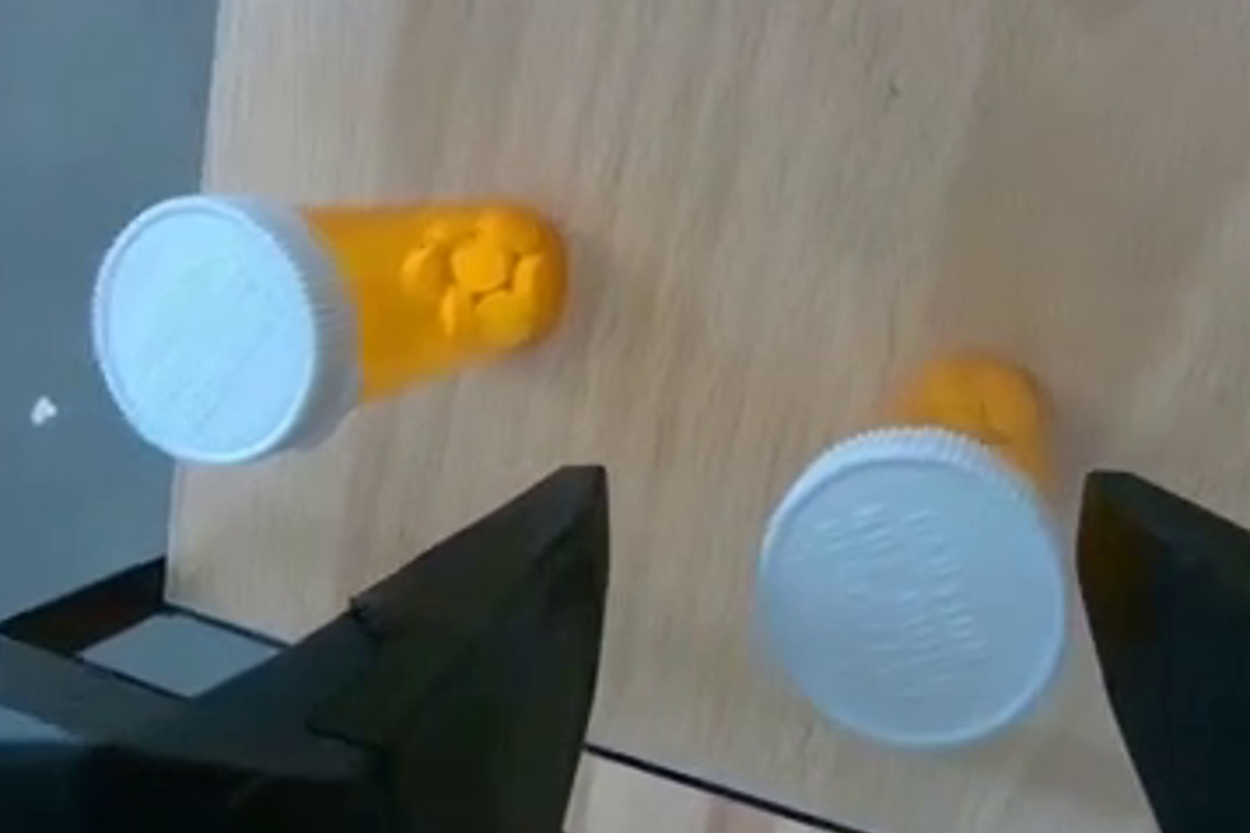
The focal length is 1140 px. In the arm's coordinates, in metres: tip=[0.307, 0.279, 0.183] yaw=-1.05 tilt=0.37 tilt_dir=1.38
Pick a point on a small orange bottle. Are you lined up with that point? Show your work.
Small orange bottle: at (278, 306)
Where the gripper would land: (869, 525)
Offset right in the image ≈ -0.054 m
Offset up in the image ≈ 0.022 m
Image right, in the arm's axes = (cos(yaw), sin(yaw)) = (cos(-1.05), sin(-1.05)) = (0.498, -0.867)
Image up, in the arm's axes = (-sin(yaw), cos(yaw)) = (0.867, 0.498)
Move = offset right · image right + offset up · image up = -0.054 · (0.498, -0.867) + 0.022 · (0.867, 0.498) = (-0.008, 0.058) m
Goal = tip + move = (0.307, 0.279) + (-0.008, 0.058) = (0.299, 0.337) m
Distance to move = √((-0.008)² + 0.058²) = 0.059 m
Lined up (within 0.02 m)? 0.059 ≥ 0.02, so no
